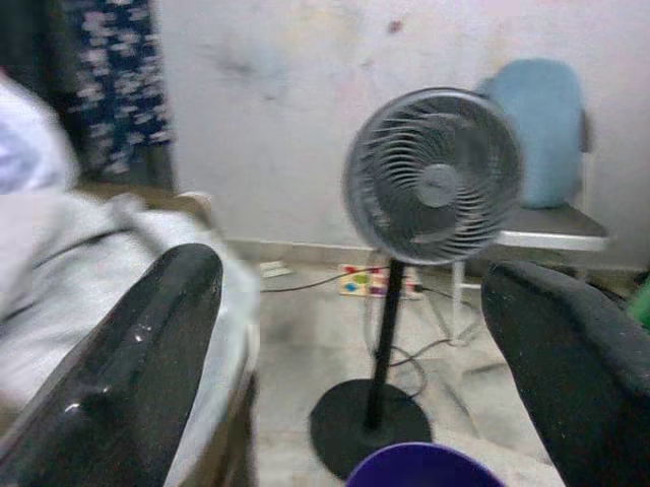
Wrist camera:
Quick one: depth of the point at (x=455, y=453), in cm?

63.6 cm

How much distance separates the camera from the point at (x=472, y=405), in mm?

1070 mm

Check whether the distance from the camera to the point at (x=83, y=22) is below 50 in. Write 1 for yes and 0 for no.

1

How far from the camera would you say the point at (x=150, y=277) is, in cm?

7.8 cm

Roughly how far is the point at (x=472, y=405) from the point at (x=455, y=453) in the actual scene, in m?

0.479 m

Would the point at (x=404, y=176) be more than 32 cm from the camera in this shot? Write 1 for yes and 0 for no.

1

